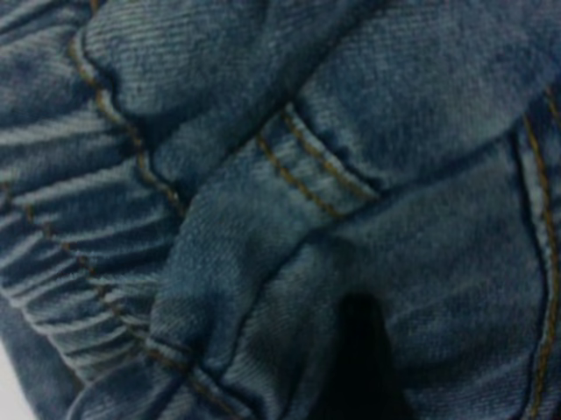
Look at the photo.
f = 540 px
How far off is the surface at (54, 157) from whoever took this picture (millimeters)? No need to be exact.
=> Somewhere near 119 millimetres.
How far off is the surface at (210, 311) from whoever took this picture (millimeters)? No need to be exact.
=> Somewhere near 122 millimetres.
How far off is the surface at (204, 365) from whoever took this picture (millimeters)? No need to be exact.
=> Somewhere near 123 millimetres.
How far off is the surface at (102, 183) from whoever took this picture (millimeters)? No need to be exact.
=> Somewhere near 120 millimetres.
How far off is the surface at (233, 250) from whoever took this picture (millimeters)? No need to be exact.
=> Somewhere near 120 millimetres.
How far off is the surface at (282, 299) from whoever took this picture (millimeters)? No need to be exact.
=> Somewhere near 124 millimetres.
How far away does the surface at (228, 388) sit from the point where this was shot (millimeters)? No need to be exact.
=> The depth is 123 millimetres.
